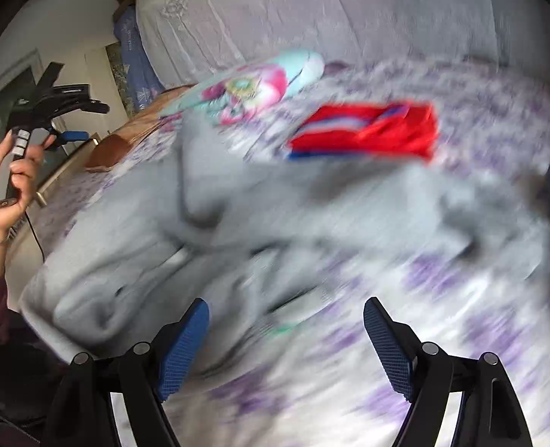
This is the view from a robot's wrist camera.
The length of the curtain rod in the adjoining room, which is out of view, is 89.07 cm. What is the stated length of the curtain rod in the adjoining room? The stated length of the curtain rod is 89.07 cm.
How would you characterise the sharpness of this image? Noticeably blurred, particularly on the bed
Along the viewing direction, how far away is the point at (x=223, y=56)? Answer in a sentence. It's roughly 31.7 in from the lens.
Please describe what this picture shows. A gripper with two blue fingers is positioned over a bed on which a rumpled grey cloth item, a folded red item and a multicoloured item lie, while a hand holds another device at the left edge.
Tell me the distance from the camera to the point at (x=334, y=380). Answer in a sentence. Its depth is about 4.7 in.
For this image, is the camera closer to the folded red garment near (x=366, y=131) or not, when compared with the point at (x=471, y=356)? no
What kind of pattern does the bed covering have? Purple blotchy, floral-like print on white
